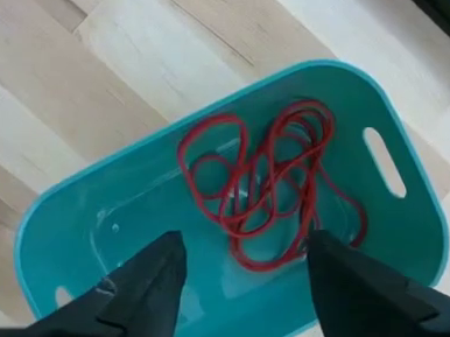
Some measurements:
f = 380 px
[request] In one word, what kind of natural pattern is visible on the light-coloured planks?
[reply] Grain
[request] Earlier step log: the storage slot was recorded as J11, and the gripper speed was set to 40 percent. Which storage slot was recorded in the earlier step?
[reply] The recorded storage slot was J11.
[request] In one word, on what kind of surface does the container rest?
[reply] Floor
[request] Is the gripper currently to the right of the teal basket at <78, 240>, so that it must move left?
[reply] Yes.
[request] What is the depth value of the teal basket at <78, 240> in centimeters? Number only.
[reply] 18.6
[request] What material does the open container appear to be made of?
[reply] The container appears to be made of plastic.
